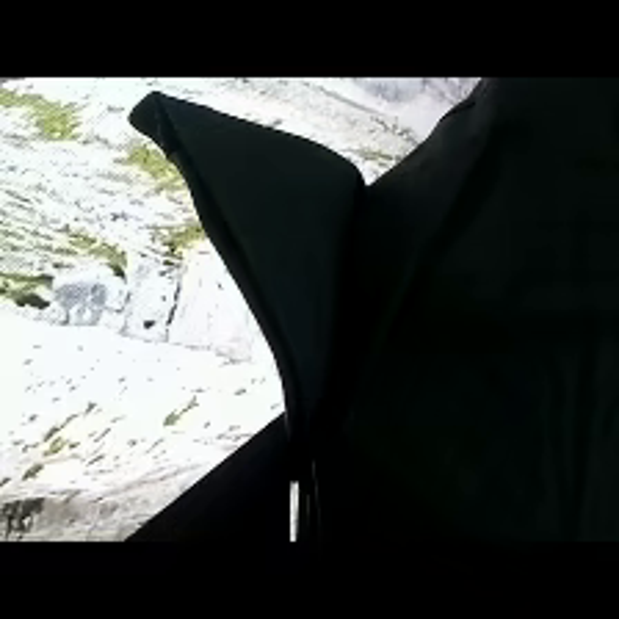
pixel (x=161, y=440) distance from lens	12.5 inches
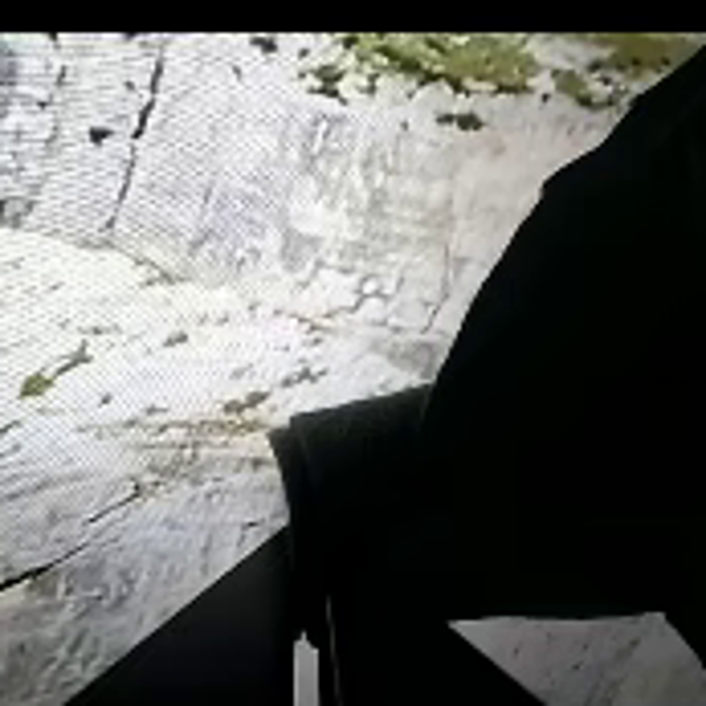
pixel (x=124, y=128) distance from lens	9.4 inches
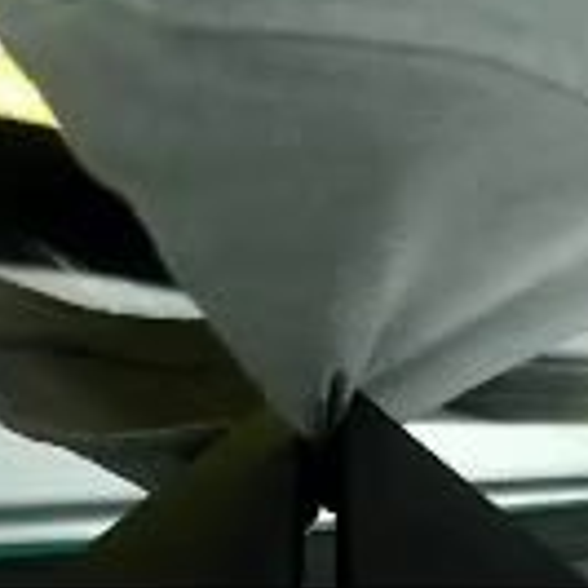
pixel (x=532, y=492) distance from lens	17.7 inches
